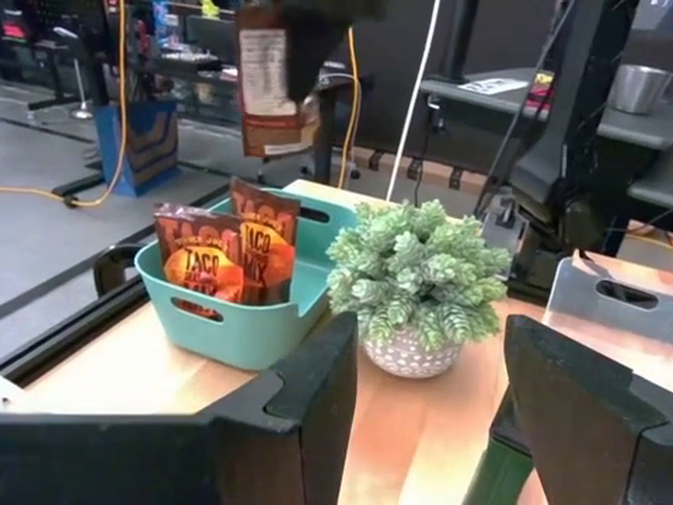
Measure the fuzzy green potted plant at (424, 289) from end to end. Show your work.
True size ≈ 13.9 cm
Edge pixels: (330, 289), (505, 289)
Size in the image = 505 - 330 = 175 px
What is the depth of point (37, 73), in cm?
399.8
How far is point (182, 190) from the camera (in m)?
2.73
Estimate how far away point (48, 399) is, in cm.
33.1
